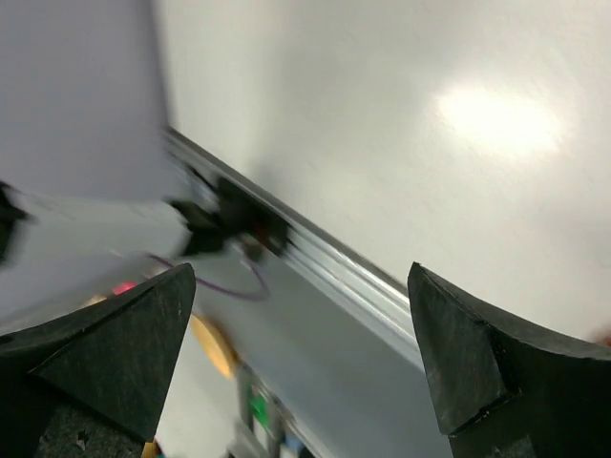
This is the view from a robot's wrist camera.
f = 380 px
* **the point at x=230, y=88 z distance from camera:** 546 millimetres
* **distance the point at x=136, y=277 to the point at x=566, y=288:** 868 millimetres
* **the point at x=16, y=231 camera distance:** 345 millimetres
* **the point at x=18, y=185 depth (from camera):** 638 millimetres
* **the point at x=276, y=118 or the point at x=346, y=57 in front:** the point at x=346, y=57
